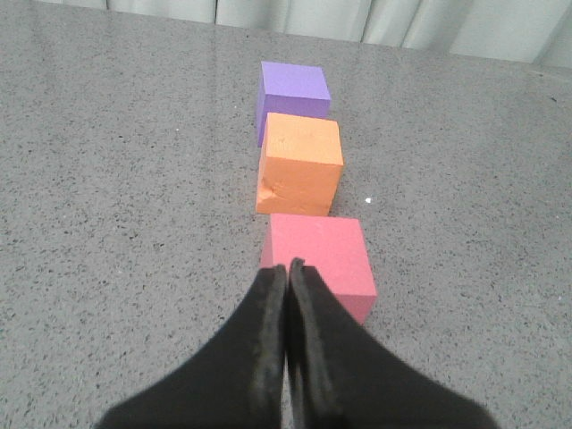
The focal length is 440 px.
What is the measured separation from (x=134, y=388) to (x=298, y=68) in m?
0.310

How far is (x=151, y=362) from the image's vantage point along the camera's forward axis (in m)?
0.259

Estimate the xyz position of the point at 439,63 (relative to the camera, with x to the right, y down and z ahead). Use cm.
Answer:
(21.9, -18.8, 63.4)

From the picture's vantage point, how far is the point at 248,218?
354 millimetres

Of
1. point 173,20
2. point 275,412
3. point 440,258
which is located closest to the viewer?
point 275,412

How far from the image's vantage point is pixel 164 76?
49.3 centimetres

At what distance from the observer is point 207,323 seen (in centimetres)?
28.2

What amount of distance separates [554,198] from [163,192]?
14.82 inches

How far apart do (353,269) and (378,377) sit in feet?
0.628

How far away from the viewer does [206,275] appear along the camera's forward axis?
30.8 cm

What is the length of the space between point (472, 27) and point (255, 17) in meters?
0.323

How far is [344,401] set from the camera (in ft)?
0.200

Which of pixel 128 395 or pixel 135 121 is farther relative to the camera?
pixel 135 121

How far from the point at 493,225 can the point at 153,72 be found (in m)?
0.386

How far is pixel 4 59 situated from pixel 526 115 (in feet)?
2.007

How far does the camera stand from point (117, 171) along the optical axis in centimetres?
37.1

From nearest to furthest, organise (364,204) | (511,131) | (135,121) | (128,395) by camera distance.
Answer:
(128,395) → (364,204) → (135,121) → (511,131)

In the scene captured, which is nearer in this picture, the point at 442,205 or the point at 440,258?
the point at 440,258

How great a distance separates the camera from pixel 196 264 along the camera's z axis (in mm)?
314

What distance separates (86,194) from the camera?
0.346 metres

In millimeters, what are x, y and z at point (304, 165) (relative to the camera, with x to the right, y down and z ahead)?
(13, -21, 324)

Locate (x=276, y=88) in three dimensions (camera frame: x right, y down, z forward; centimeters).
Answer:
(-0.9, -9.6, 39.6)

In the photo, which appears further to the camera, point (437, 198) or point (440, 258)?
point (437, 198)
